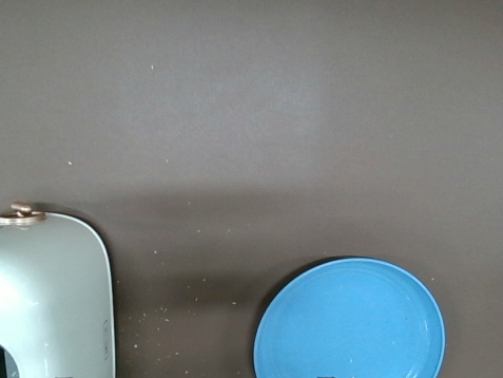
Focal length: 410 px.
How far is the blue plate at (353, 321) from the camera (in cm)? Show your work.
Actual size ≈ 19.8 cm
Edges: (254, 349), (444, 336)
Apparent size = sqrt((444 - 254)^2 + (349 - 336)^2) = 190 px
Distance from the camera = focal length * actual size / apparent size = 410 * 19.8 / 190 = 42.7 cm
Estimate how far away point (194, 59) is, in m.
0.380
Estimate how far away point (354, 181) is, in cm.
40.8
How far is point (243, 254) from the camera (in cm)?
41.9
